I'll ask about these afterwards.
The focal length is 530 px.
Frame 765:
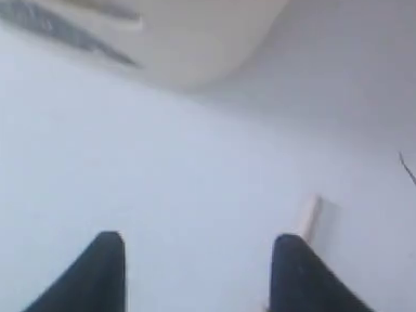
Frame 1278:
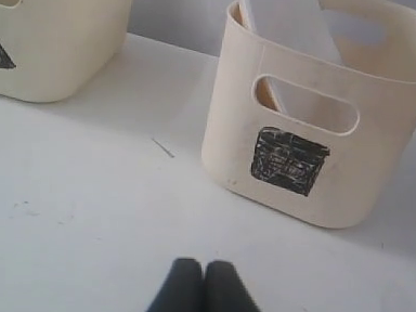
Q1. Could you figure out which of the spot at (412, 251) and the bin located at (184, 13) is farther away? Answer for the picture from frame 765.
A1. spot at (412, 251)

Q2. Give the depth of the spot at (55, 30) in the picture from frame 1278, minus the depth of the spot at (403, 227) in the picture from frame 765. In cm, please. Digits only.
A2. 19.6

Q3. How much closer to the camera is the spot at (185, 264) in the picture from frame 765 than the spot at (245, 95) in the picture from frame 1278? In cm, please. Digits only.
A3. 14.9

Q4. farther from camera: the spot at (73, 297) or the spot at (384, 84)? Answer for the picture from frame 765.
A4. spot at (384, 84)

